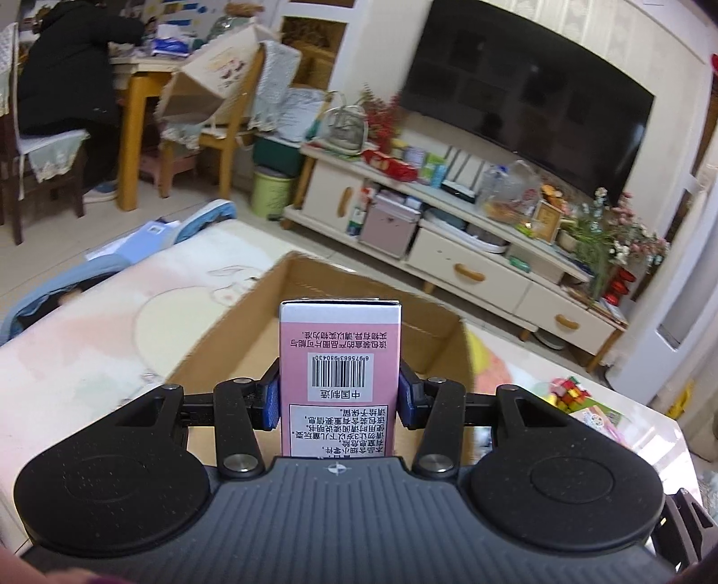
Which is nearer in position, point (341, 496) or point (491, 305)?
point (341, 496)

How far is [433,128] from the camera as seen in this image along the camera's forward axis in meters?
1.359

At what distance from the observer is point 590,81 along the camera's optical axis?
3.002ft

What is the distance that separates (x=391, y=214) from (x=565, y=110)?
35.51 inches

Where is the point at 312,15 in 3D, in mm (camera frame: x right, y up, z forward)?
(-153, 1402, 1304)

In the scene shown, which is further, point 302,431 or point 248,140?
point 248,140

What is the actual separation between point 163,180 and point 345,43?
1.143 metres

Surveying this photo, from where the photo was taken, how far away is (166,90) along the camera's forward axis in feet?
3.833

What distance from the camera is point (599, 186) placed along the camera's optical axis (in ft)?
3.570

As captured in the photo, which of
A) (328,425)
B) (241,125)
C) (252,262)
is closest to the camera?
(328,425)

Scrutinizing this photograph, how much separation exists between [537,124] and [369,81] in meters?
0.783

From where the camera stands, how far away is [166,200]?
4.898ft

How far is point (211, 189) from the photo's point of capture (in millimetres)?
1706

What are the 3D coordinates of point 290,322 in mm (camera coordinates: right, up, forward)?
(-18, -11, 117)

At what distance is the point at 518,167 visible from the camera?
1066 millimetres

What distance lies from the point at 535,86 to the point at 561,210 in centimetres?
54.0

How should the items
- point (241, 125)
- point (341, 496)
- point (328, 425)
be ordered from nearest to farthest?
point (341, 496) < point (328, 425) < point (241, 125)

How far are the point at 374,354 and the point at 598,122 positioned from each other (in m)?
1.550

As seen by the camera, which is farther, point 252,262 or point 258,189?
point 258,189

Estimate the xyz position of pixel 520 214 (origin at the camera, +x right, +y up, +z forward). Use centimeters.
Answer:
(70.6, 29.8, 118.7)

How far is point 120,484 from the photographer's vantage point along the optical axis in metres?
0.048

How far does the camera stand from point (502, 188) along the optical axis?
1.123 m

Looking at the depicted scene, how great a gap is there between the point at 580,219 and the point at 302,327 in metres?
1.488
